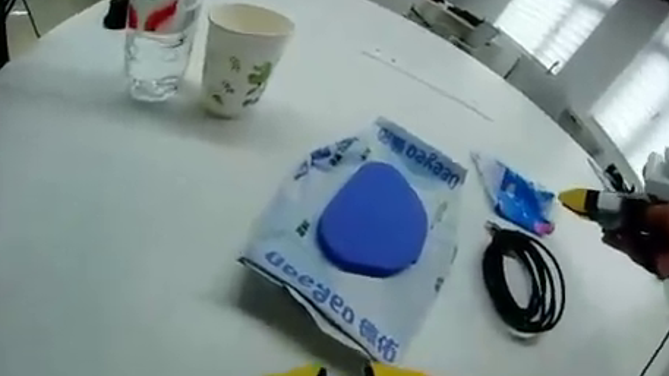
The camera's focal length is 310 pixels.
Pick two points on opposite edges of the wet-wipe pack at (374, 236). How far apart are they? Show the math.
Actual size: about 13.1 cm
Endpoints: (285, 183), (444, 278)
Apparent size = sqrt((444 - 285)^2 + (278 - 183)^2) = 185 px
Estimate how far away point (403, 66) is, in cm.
48.3
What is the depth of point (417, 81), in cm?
46.8
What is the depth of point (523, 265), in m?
0.299
